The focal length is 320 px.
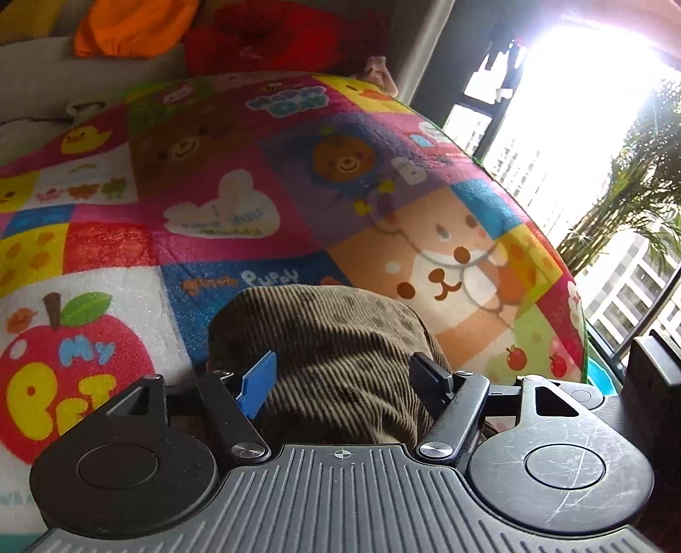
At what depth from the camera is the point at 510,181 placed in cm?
231.0

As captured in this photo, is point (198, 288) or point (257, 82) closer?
point (198, 288)

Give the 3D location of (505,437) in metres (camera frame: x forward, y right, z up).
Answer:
(0.060, 0.038, -0.036)

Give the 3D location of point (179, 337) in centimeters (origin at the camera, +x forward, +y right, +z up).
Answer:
(21.0, -11.8, -4.2)

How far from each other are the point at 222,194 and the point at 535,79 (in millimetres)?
2741

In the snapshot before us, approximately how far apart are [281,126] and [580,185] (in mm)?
2283

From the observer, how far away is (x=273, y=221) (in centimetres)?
38.7

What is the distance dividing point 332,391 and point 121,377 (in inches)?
5.39

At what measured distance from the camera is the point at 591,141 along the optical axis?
1.568 metres

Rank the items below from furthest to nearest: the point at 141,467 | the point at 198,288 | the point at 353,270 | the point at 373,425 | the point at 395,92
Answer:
the point at 395,92 → the point at 353,270 → the point at 198,288 → the point at 373,425 → the point at 141,467

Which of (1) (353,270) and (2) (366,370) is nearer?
(2) (366,370)

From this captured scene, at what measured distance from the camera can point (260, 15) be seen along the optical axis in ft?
2.010

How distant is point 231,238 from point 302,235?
0.089 m

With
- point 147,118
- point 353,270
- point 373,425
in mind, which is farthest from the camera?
point 147,118

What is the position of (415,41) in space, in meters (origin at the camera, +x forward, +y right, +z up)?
(0.647, 0.194, 0.632)

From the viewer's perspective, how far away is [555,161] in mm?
1919

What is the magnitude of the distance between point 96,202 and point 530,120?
2.812m

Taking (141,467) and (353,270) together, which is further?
(353,270)

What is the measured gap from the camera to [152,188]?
39.0 centimetres

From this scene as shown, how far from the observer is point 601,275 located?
1765 mm

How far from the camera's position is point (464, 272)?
366mm

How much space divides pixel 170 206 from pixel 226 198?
0.079 metres

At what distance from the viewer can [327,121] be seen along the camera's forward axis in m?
0.439
